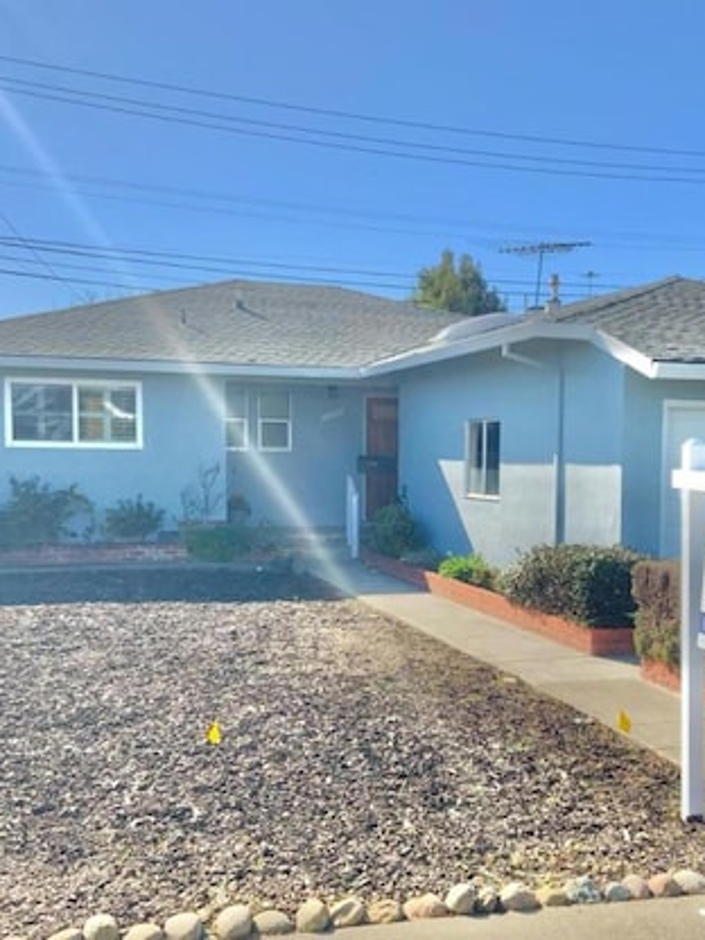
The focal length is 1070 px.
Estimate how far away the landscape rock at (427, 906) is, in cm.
427.0
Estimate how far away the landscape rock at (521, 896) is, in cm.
435.2
